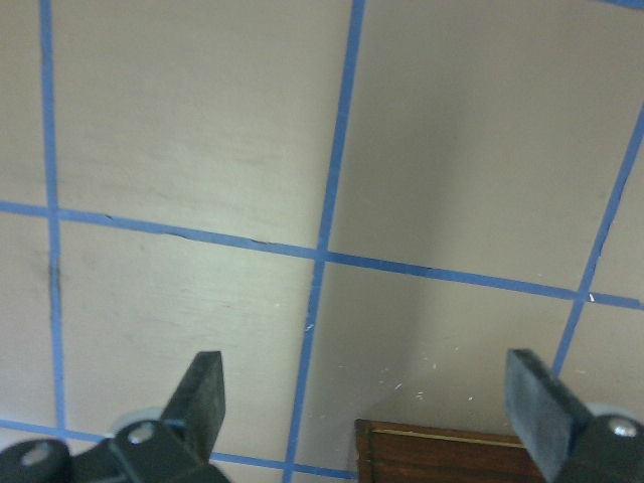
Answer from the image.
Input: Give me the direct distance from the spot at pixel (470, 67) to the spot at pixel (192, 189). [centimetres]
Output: 25.0 cm
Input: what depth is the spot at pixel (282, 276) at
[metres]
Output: 0.430 m
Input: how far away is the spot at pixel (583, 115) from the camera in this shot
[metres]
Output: 0.381 m
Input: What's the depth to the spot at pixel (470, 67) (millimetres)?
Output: 372 mm
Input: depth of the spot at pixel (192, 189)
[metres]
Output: 0.407 m
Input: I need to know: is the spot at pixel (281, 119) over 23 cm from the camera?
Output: Yes
